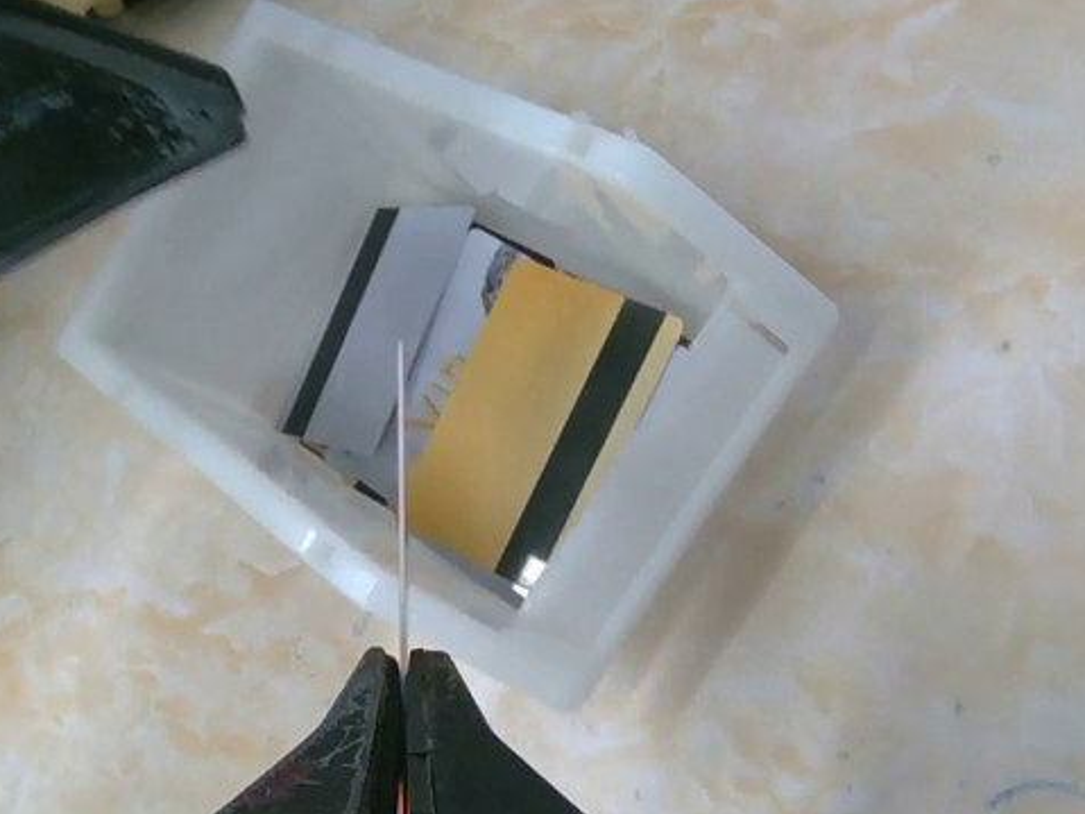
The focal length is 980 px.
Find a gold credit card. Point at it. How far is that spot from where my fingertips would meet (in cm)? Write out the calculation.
Where the fingertips would meet: pixel (411, 668), depth: about 14.9 cm
Gold credit card: pixel (567, 361), depth: about 27.8 cm
Ahead = object depth - fingertip depth = 27.8 - 14.9 = 12.9 cm
Right of the fingertips: about 4.1 cm
Down from the fingertips: about -6.9 cm
Total distance = sqrt(ahead^2 + right^2 + down^2) = sqrt(12.9^2 + 4.1^2 + (-6.9)^2) = 15.2 cm
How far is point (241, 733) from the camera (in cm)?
33.1
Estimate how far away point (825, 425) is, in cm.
26.1
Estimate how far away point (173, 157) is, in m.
0.211
